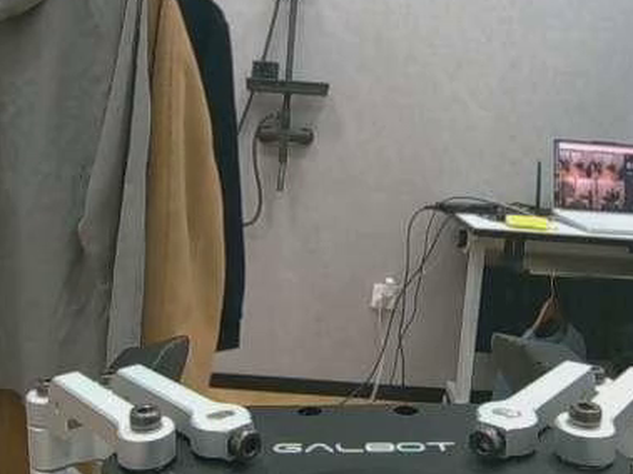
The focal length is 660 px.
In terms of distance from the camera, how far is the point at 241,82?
2290 millimetres

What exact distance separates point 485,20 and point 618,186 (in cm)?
72.1

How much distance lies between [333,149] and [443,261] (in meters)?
0.561

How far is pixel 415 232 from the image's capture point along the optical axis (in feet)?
7.762

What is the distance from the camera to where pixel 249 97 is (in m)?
2.284

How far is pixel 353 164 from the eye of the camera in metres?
2.350

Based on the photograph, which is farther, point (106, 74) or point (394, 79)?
point (394, 79)

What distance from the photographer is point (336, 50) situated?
2.280 m

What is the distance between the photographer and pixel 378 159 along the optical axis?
2.347 meters

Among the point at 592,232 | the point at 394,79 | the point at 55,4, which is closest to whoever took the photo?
the point at 55,4

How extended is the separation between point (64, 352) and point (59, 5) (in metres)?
0.446

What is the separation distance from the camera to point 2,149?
2.785 feet

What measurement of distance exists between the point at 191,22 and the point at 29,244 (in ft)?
1.572

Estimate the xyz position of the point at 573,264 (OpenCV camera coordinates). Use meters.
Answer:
(0.740, 0.078, 1.909)

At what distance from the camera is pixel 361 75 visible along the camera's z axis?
2295 millimetres

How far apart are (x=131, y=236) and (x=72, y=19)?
28.8 cm

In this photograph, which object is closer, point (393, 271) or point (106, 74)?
point (106, 74)

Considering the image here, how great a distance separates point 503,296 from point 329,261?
0.625m

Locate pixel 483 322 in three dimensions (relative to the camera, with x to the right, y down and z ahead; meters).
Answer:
(0.546, 0.279, 2.183)

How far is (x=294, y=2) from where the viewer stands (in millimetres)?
2200

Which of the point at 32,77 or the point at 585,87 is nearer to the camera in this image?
the point at 32,77

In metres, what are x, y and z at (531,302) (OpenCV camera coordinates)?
(0.678, 0.206, 2.098)

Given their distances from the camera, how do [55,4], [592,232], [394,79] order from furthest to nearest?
[394,79] → [592,232] → [55,4]
